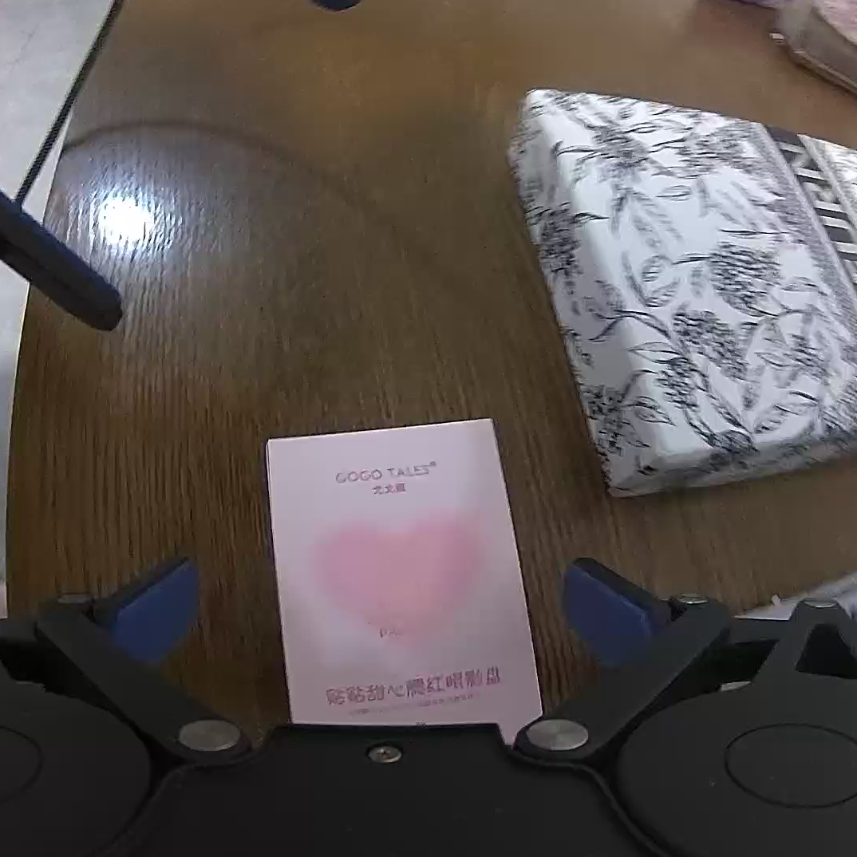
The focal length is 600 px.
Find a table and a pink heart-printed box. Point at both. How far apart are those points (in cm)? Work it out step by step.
Table: at (247, 310), depth ≈ 21.3 cm
Pink heart-printed box: at (403, 573), depth ≈ 17.8 cm
Gap across the image ≈ 10.3 cm
Depth gap = 21.3 − 17.8 = 3.5 cm
Straight-line distance = √(gap across the image² + depth gap²) = √(10.3² + 3.5²) = 10.9 cm
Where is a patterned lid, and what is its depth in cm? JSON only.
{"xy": [758, 286], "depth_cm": 18.5}
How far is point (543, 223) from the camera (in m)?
0.219
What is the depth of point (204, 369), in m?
0.203
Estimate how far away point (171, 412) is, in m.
0.197
